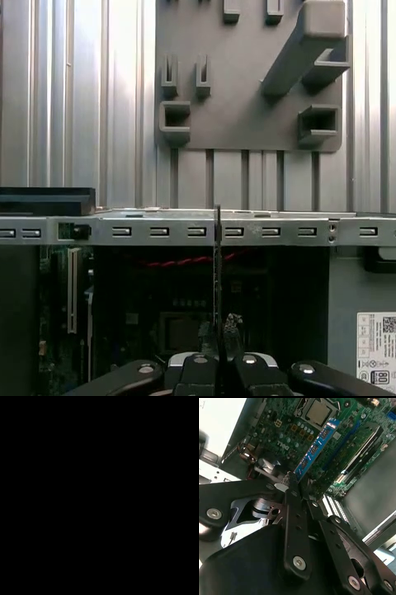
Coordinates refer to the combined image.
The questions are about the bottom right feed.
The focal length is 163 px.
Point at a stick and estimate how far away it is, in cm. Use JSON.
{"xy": [316, 445], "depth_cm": 15.6}
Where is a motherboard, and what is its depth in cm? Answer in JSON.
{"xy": [287, 423], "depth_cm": 30.6}
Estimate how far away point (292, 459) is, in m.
0.342
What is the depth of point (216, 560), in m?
0.059
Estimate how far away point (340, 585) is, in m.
0.065
